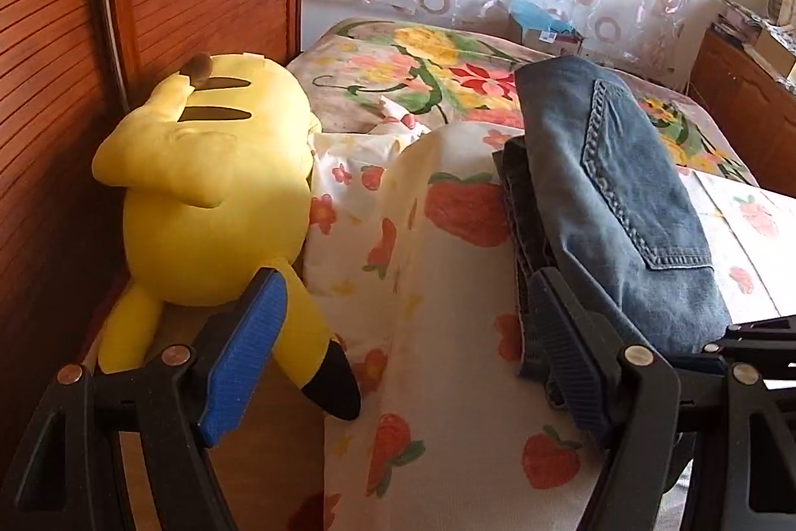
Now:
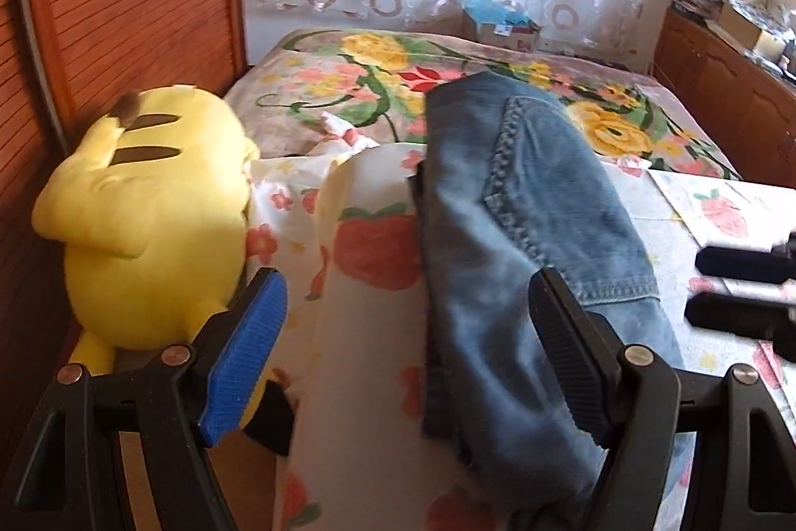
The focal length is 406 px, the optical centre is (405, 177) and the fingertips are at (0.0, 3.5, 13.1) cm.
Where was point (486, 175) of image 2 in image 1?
[582, 143]
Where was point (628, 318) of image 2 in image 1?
[691, 284]
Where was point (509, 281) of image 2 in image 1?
[610, 240]
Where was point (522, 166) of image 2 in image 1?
[610, 139]
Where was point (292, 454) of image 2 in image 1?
[382, 401]
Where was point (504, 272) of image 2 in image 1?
[605, 231]
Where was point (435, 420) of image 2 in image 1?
[533, 362]
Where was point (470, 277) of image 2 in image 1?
[578, 233]
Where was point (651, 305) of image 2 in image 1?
[709, 274]
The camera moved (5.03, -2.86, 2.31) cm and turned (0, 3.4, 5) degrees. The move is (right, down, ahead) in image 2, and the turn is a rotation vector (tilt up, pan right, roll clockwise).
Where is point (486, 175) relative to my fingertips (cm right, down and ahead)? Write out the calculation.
In image 1: (582, 143)
Lens distortion: too large to triangulate
Depth ≈ 22.2 cm
Right of the camera = (x - centre x) × depth / focal length = (486 - 405) × 22.2 / 406 = 4.4 cm
Down from the camera = (y - centre y) × depth / focal length = (175 - 177) × 22.2 / 406 = -0.1 cm
From the fingertips = (right, down, depth) - fingertips = (4.4, -0.1, 22.2) - (0.0, 3.5, 13.1) = (4.4, -3.6, 9.1) cm
Would closing now pinch that exact spot? no
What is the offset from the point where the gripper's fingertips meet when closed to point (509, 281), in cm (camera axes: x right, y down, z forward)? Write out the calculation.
In image 1: (610, 240)
Lens distortion: too large to triangulate
Depth ≈ 18.0 cm
Right of the camera ≈ 4.8 cm
Down from the camera ≈ 4.8 cm
From the fingertips = (right, down, depth) - fingertips = (4.8, 4.8, 18.0) - (0.0, 3.5, 13.1) = (4.8, 1.3, 4.9) cm
Would closing now pinch that exact spot? no
